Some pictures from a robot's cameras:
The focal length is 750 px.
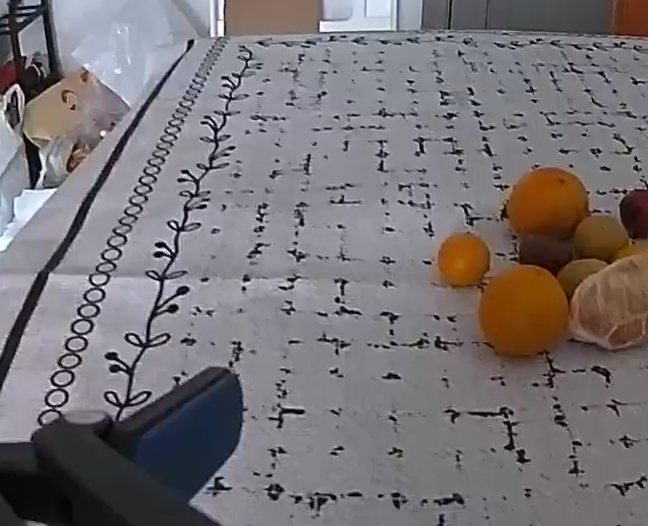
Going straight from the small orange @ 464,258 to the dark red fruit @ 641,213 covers 106 mm.
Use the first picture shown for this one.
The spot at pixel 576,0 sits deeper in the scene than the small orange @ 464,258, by 1405 mm.
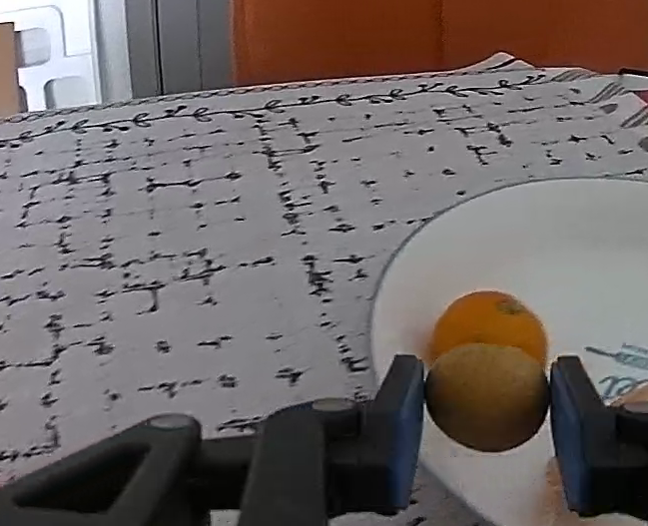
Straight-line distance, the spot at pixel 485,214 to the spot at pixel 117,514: 239 mm.
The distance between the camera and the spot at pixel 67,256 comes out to 329 mm.
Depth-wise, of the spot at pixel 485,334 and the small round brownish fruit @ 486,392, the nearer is the small round brownish fruit @ 486,392.
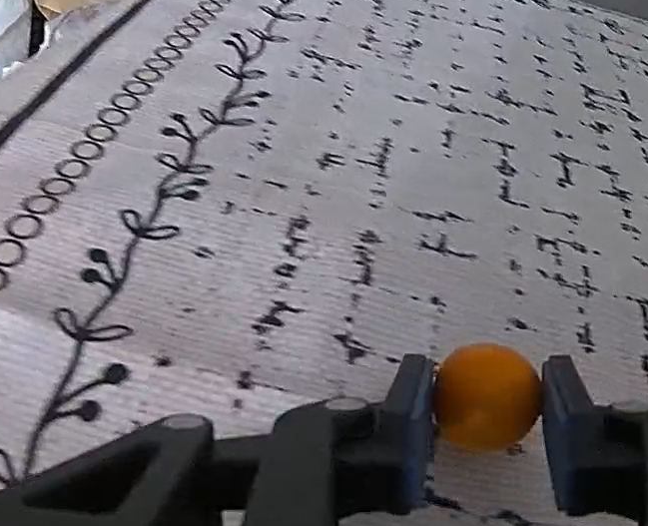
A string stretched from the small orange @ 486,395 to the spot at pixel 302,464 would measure 58 mm.
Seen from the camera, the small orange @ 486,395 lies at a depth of 137 mm.
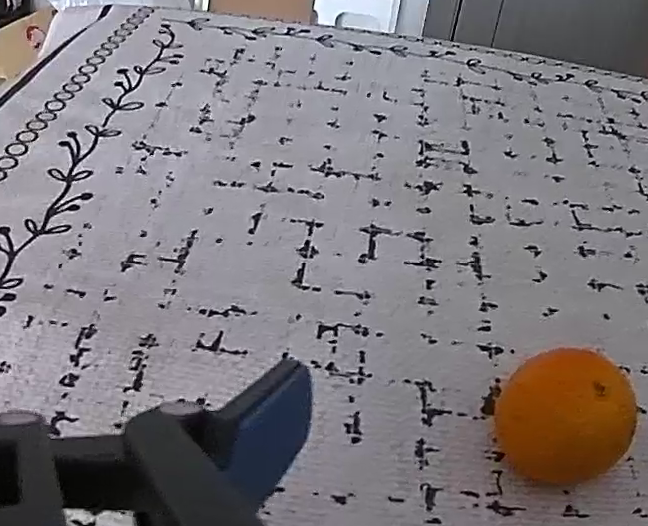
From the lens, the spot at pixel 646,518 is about 199 mm away.
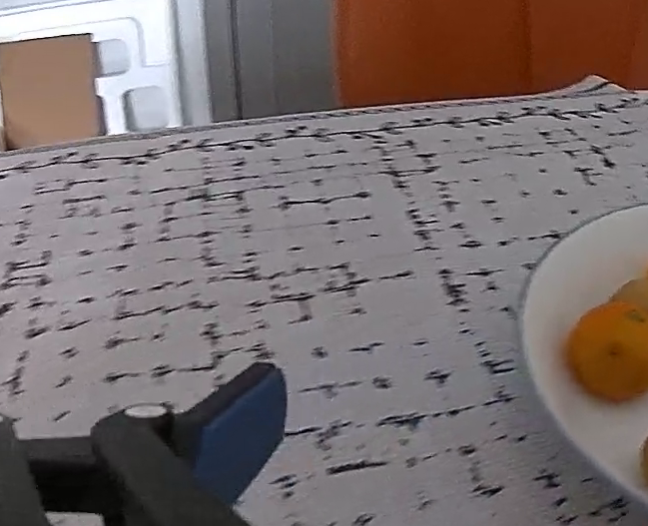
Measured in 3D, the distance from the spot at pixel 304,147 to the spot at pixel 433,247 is 139 mm.
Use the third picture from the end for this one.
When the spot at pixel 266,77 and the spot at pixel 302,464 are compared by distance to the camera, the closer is the spot at pixel 302,464.
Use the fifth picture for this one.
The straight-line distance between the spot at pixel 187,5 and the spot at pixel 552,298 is 1502 mm.
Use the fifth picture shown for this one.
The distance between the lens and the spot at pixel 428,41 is 699 mm.
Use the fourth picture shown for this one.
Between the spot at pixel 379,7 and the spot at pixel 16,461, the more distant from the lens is the spot at pixel 379,7.
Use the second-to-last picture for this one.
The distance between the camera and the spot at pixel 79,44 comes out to 412 mm.
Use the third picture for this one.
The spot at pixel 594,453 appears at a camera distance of 97 mm.
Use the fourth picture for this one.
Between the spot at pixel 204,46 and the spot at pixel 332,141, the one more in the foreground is the spot at pixel 332,141.
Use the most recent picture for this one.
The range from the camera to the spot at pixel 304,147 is 474 mm.
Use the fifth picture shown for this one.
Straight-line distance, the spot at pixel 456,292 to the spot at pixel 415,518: 126 mm.
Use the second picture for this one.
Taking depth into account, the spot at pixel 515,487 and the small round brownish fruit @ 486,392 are 93 mm apart.
